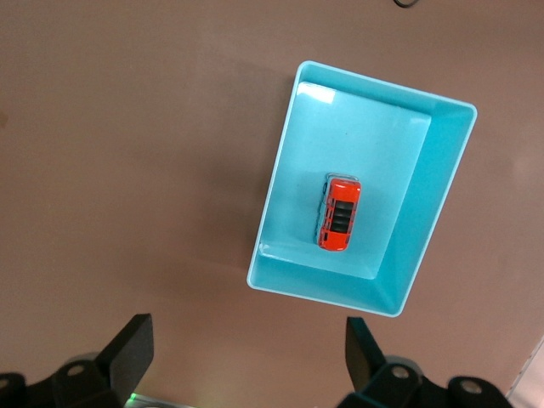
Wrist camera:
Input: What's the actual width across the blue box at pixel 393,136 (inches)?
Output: approx. 10.1 in
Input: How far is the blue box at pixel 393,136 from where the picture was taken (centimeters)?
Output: approx. 52.7 cm
